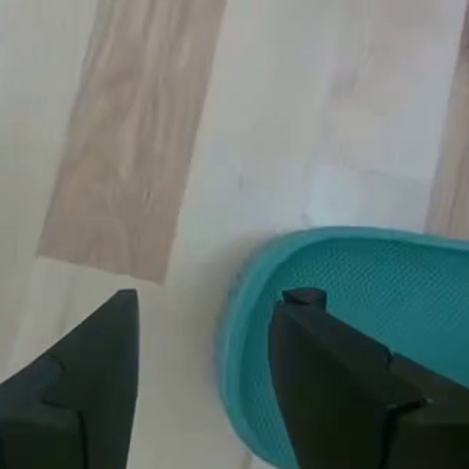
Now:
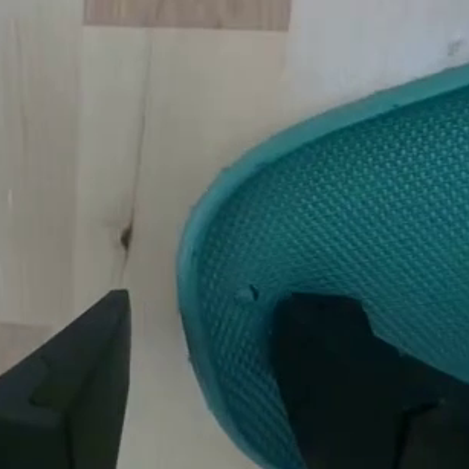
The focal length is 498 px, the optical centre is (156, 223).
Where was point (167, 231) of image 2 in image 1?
hidden
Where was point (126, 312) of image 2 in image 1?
on the gripper
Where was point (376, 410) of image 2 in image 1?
on the gripper
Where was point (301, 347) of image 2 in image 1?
on the gripper
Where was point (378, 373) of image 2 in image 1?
on the gripper
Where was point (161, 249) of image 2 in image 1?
hidden
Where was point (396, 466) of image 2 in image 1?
on the gripper
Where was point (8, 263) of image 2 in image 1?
out of view
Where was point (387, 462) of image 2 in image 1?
on the gripper
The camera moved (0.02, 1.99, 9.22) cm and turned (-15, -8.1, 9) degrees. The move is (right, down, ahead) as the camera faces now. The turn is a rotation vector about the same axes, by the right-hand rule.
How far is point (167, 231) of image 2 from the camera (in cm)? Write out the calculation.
Same point in image 1: hidden, so can't triangulate
Depth ≈ 10.0 cm
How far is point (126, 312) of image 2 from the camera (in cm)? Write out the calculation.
Same point in image 1: it moves with the camera, so can't triangulate
Depth ≈ 9.3 cm
